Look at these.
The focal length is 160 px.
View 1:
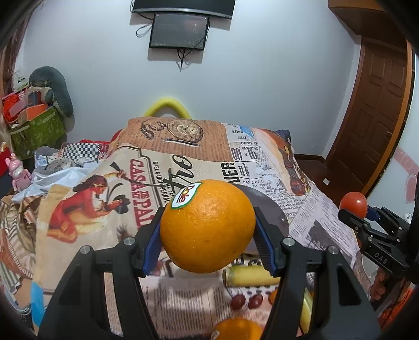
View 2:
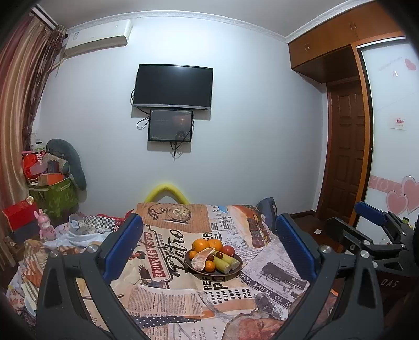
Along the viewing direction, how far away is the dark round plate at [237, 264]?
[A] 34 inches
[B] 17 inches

B

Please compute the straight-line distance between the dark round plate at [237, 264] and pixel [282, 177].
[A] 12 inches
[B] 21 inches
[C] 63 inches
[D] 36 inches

C

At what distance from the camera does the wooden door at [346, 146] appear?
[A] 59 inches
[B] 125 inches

A

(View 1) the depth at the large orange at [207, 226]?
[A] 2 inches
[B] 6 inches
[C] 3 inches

C

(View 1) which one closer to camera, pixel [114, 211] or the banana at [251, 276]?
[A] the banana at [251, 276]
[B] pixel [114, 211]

A

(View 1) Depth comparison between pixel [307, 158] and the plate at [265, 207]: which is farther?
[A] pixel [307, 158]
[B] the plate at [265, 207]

A

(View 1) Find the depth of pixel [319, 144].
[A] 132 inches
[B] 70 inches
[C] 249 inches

B

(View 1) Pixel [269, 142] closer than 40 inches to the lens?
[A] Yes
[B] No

A

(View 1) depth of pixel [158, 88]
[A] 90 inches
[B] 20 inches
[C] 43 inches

C

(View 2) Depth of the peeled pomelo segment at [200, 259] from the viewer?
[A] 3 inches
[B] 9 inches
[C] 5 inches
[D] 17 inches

D

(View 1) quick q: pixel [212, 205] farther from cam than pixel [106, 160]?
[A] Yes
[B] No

B

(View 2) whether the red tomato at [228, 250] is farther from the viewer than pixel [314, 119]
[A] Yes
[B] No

B

